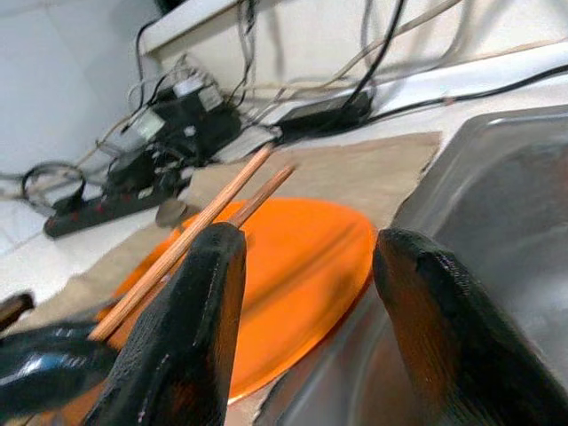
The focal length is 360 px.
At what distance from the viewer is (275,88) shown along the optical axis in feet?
1.939

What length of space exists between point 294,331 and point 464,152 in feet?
0.758

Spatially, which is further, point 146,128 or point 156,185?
point 146,128

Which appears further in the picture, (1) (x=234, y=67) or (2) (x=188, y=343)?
(1) (x=234, y=67)

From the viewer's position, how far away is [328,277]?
229mm

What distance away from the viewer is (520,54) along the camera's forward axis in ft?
1.217

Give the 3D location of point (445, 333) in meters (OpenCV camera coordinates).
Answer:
(0.029, 0.023, 0.065)

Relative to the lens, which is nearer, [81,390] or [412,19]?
[81,390]

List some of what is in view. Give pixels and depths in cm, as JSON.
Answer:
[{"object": "plate", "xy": [303, 256], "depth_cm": 26.1}]

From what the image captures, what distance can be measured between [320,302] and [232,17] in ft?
1.755

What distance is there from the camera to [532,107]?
339 millimetres

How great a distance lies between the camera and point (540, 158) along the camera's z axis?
11.55 inches

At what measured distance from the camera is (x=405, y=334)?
0.278ft

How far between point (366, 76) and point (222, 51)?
32.1 cm

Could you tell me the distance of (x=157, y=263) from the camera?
5.68 inches

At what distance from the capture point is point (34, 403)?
0.135 metres

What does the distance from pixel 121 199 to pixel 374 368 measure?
1.562ft

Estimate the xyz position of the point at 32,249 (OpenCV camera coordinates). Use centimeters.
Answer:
(-41.7, 6.9, 58.5)
